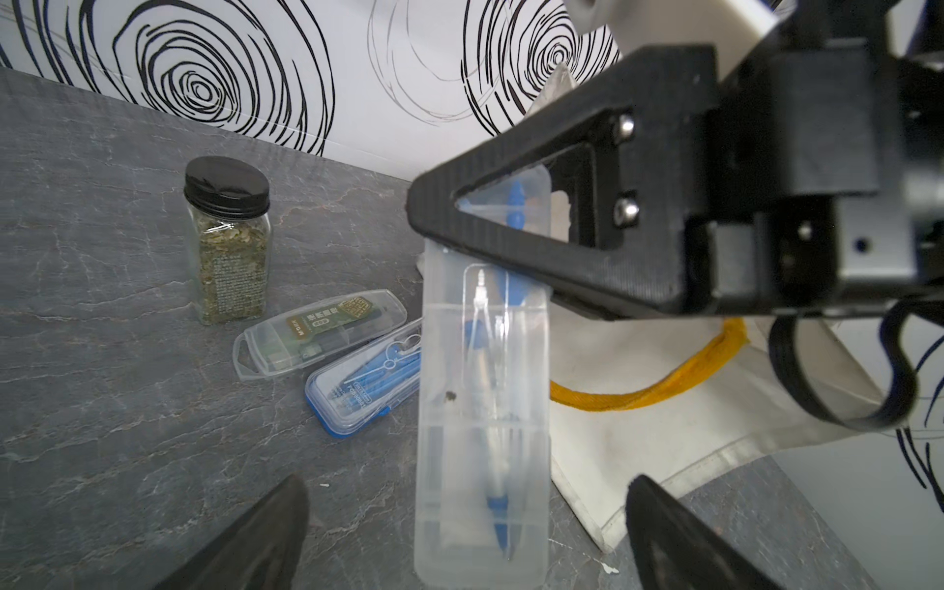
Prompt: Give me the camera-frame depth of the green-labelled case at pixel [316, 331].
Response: 25.8 cm

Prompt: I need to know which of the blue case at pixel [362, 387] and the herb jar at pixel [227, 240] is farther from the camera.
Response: the blue case

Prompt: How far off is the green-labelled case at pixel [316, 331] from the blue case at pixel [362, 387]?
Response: 5.6 cm

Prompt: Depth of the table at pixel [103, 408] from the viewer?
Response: 18.5 cm

